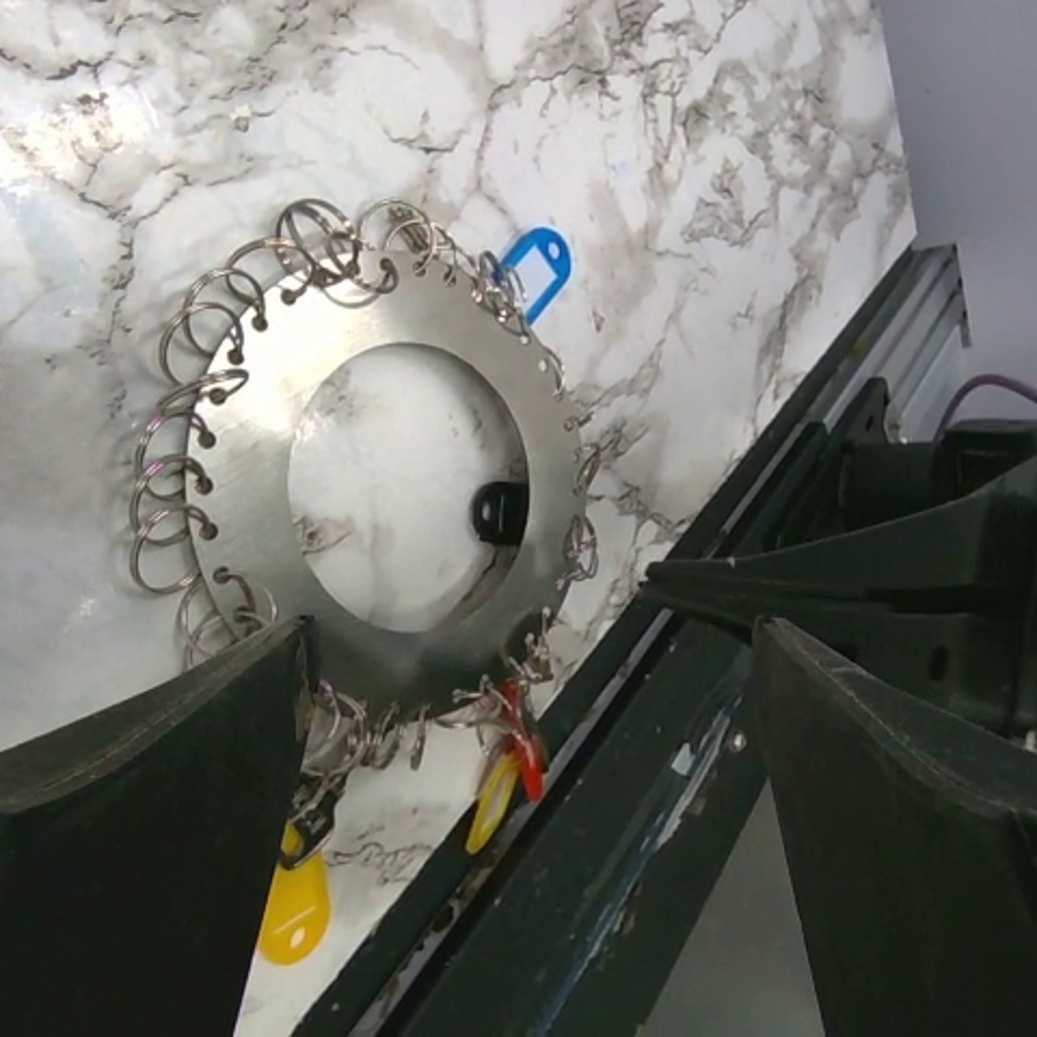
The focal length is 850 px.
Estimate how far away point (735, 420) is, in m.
0.428
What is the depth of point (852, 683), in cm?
10.9
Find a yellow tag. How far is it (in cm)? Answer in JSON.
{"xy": [497, 793], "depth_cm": 29.9}
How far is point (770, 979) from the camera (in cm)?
47.0
